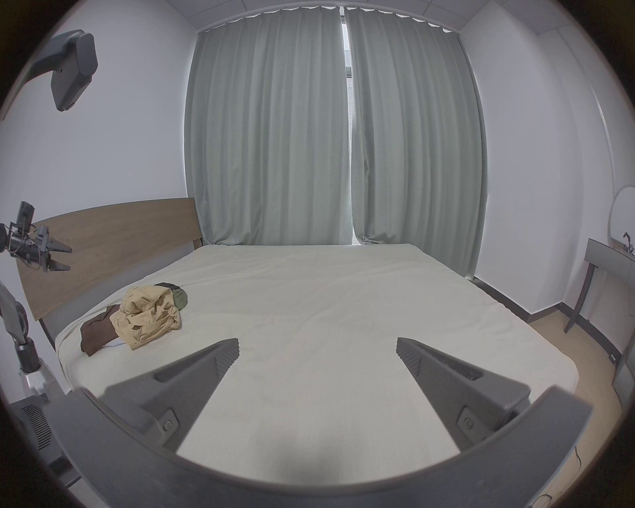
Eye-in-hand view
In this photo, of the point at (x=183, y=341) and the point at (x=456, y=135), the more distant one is the point at (x=456, y=135).
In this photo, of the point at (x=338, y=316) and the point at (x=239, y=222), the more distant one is the point at (x=239, y=222).
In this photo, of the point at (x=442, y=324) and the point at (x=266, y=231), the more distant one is the point at (x=266, y=231).
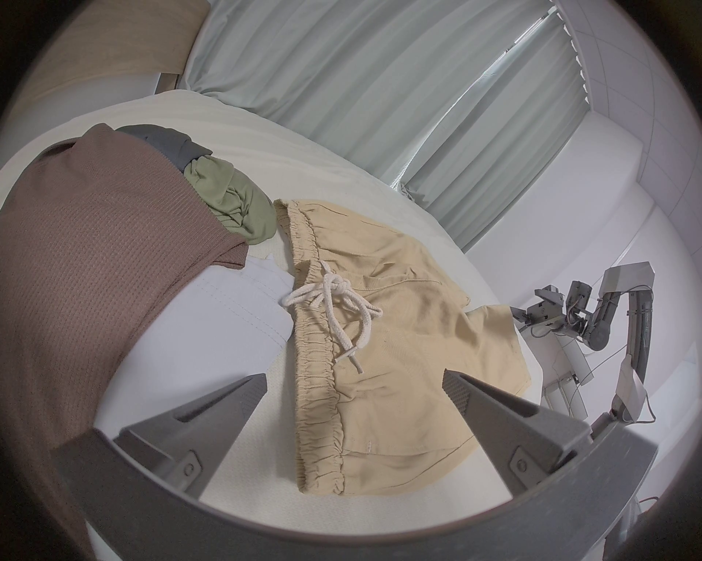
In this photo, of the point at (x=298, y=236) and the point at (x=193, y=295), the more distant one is the point at (x=298, y=236).
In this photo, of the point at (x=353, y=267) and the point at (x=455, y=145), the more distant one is the point at (x=455, y=145).
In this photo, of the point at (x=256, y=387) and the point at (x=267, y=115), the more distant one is the point at (x=267, y=115).
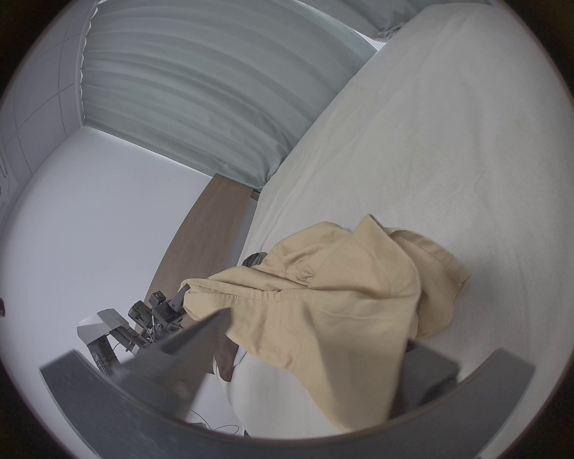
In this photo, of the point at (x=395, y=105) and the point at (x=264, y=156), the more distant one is the point at (x=264, y=156).
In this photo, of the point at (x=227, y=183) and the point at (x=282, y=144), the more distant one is the point at (x=227, y=183).
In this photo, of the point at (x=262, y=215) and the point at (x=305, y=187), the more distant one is the point at (x=262, y=215).
